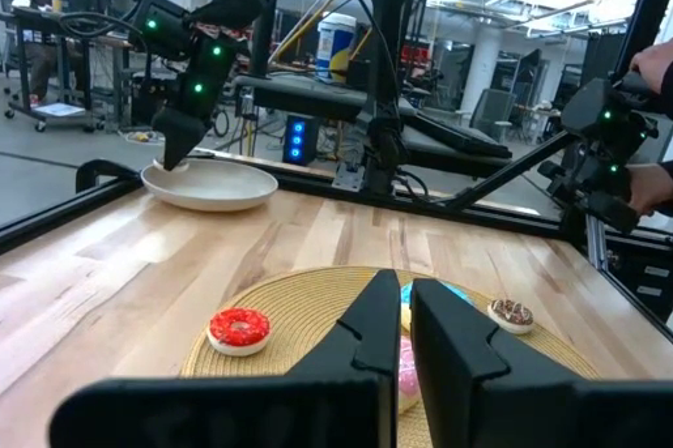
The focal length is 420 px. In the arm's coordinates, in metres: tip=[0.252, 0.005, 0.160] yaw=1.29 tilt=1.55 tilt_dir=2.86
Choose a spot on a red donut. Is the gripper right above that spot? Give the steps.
Red donut: at (239, 329)
Going straight down, the gripper lands: below the picture
Offset right in the picture ≈ -0.086 m
Offset up in the picture ≈ 0.182 m
Picture right, in the arm's axes = (cos(yaw), sin(yaw)) = (cos(1.29), sin(1.29)) = (0.277, 0.961)
Picture up, in the arm's axes = (-sin(yaw), cos(yaw)) = (-0.961, 0.277)
Move = offset right × picture right + offset up × picture up = -0.086 × (0.277, 0.961) + 0.182 × (-0.961, 0.277) = (-0.199, -0.032) m
New position = tip + move = (0.252, 0.005) + (-0.199, -0.032) = (0.053, -0.027) m
Length of the move = √((-0.199)² + (-0.032)²) = 0.202 m
Lined up (within 0.02 m)? 0.202 ≥ 0.02, so no
